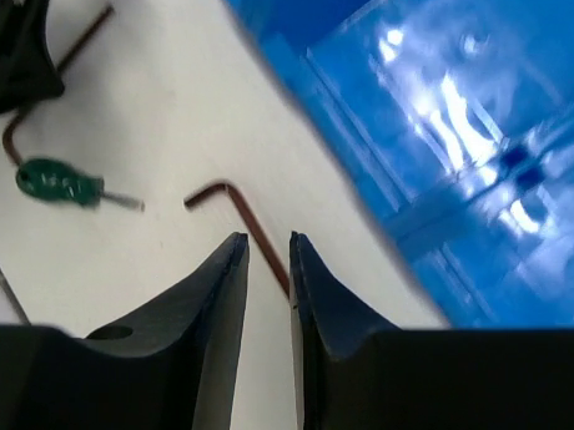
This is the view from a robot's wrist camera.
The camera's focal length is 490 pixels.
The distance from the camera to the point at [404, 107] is 12.5 inches.
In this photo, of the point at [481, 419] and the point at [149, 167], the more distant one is the point at [149, 167].
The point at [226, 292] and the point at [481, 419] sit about 2.9 inches from each other.
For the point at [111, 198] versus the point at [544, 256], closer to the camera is the point at [544, 256].
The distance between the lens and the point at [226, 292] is 4.0 inches.
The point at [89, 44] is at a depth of 14.8 inches.
